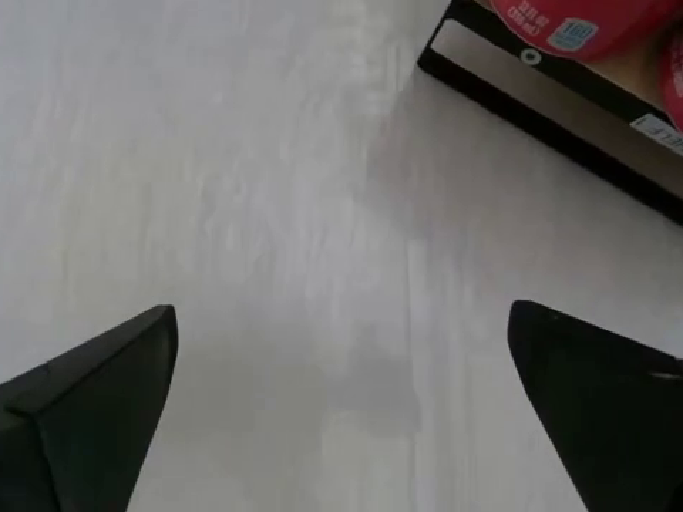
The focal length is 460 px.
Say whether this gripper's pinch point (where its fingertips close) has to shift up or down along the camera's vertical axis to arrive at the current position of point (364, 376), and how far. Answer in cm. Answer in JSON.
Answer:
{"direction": "down", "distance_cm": 2.8}

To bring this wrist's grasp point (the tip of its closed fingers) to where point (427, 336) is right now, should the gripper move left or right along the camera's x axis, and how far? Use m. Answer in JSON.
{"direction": "right", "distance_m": 0.034}

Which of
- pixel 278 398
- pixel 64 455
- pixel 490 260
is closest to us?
pixel 64 455

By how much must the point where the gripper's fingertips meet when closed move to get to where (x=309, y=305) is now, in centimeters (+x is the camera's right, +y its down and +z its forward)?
(-1.3, 0.1, 7.1)

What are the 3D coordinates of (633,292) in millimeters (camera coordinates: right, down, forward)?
(121, 15, 203)

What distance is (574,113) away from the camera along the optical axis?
0.660ft

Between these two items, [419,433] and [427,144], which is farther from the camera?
[427,144]

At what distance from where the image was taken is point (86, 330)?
0.166m

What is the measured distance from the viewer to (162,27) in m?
0.193

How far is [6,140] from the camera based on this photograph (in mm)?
174

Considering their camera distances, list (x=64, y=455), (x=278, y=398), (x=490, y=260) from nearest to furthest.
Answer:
(x=64, y=455), (x=278, y=398), (x=490, y=260)

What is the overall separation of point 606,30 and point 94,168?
186 millimetres

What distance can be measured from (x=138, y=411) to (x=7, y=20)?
0.198 metres

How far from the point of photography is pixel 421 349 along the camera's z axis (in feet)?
0.604

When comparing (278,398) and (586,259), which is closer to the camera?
(278,398)

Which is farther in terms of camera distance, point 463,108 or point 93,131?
point 463,108

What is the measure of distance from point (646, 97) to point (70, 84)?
0.721 ft

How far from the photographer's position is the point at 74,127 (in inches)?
7.06

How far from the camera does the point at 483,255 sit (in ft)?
0.642

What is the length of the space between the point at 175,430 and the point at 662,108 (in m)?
0.205

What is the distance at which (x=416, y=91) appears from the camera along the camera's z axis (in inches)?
8.09

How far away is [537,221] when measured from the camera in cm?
20.2

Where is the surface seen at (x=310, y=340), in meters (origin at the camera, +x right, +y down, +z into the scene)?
(-0.012, 0.033, 0.178)

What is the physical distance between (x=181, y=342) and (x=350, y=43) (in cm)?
14.8

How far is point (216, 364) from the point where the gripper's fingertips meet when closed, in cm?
8.1

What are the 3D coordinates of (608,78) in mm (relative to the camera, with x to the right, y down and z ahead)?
(92, -61, 167)

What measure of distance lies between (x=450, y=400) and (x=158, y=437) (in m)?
0.111
